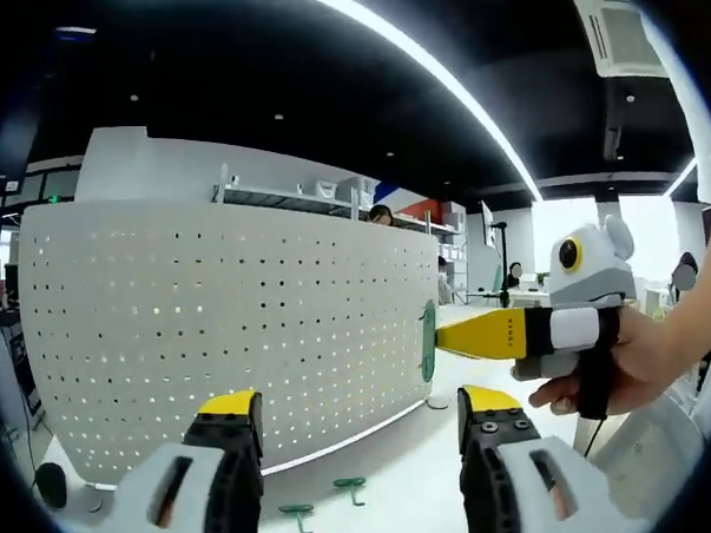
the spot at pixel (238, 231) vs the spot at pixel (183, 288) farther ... spot at pixel (238, 231)
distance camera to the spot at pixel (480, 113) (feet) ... 6
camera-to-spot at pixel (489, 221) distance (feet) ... 7
